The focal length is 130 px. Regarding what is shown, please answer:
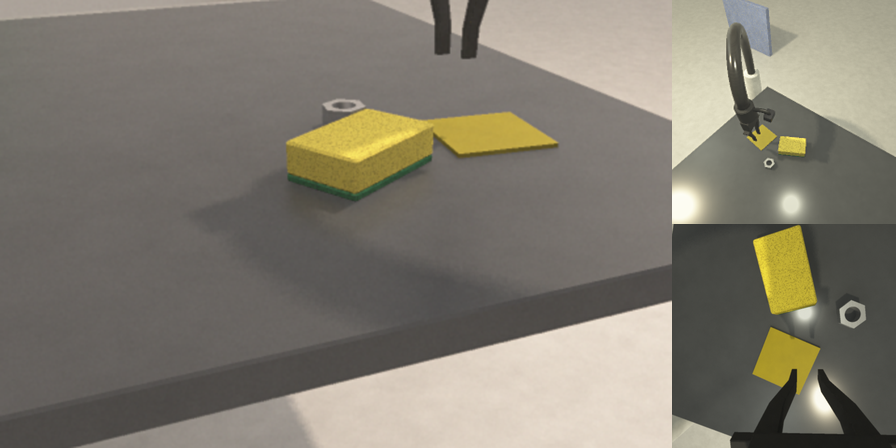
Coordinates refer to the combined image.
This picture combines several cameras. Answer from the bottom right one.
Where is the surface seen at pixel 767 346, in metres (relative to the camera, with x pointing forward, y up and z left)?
(0.244, -0.018, 0.030)

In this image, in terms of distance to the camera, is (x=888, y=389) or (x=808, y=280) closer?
(x=808, y=280)

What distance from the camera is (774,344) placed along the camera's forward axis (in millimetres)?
241

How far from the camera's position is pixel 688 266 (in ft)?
0.852

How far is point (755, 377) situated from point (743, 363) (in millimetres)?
36

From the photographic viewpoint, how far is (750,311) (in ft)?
0.812

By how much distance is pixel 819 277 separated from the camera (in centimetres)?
21.7

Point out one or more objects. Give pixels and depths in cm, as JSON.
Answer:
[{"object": "tile", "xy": [785, 359], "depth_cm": 24.1}, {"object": "sponge", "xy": [785, 271], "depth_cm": 19.4}, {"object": "nut", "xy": [858, 314], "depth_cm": 20.0}]

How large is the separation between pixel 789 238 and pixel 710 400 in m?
0.331

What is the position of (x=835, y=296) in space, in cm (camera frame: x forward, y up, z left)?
(21.6, 6.8, -8.8)

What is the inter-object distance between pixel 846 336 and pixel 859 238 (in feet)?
0.521

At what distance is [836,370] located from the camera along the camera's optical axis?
229 mm

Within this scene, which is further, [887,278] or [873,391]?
[873,391]

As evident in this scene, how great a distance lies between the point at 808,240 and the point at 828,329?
0.152 meters

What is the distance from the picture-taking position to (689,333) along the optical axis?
0.276 m

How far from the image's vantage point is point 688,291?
266 millimetres

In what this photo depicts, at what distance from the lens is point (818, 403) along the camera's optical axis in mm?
243
